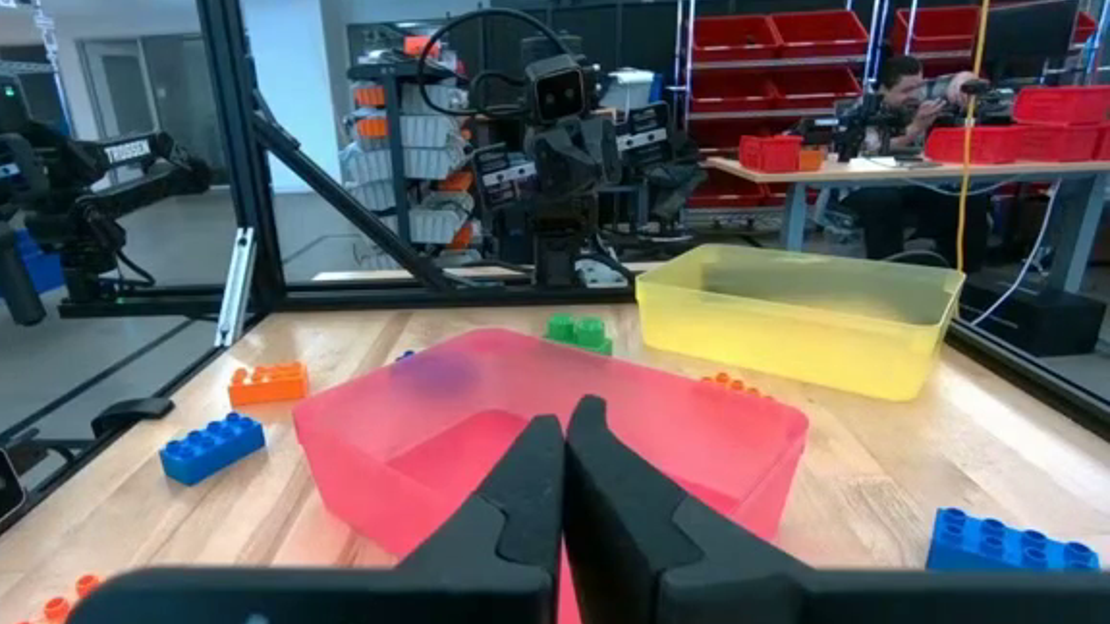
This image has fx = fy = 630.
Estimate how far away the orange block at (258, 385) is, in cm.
53.3
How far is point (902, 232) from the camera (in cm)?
300.4
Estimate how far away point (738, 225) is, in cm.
391.4
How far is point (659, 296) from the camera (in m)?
0.592
